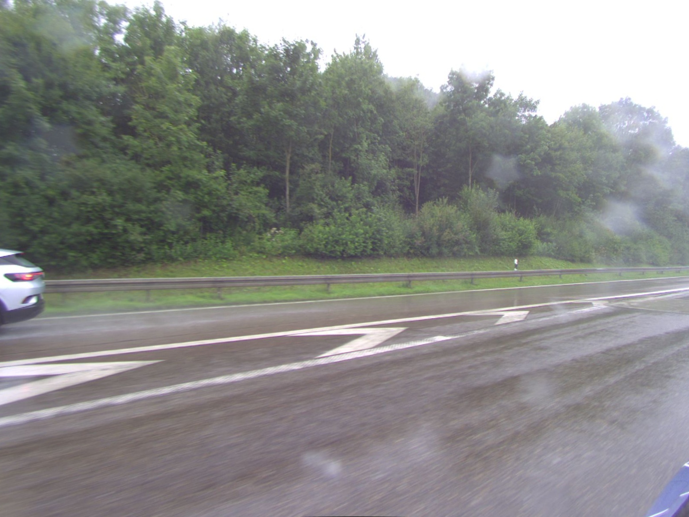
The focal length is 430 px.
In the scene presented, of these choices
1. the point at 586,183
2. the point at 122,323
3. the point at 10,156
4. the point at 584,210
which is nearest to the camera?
the point at 122,323

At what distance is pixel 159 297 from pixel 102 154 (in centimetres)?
1069

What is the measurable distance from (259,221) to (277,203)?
11.1 feet

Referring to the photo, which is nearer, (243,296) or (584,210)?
(243,296)

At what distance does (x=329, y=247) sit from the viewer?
2113 centimetres

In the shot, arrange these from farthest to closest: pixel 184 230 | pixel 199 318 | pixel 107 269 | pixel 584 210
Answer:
pixel 584 210 → pixel 184 230 → pixel 107 269 → pixel 199 318

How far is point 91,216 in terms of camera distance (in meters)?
15.3

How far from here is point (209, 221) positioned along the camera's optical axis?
1919 cm

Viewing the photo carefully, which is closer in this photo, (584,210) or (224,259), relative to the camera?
(224,259)

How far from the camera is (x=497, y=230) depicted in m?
28.5

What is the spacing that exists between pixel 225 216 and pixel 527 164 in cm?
2985

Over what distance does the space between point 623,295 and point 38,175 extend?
2145 centimetres

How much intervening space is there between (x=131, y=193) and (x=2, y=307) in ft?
31.4

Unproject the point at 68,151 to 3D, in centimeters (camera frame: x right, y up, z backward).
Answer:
(-1054, 395, -1658)

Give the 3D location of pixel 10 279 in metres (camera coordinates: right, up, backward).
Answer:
(-5.76, -0.35, -7.52)

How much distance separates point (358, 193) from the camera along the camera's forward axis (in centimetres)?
2538

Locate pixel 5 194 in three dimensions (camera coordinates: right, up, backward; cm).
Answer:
(-1080, 196, -1388)

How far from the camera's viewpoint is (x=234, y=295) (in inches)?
551

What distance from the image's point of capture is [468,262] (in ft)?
85.1

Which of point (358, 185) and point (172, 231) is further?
point (358, 185)

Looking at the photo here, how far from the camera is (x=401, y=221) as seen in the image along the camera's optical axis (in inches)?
983

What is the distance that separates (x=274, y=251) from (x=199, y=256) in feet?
10.9

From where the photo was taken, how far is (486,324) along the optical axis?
9.31 m
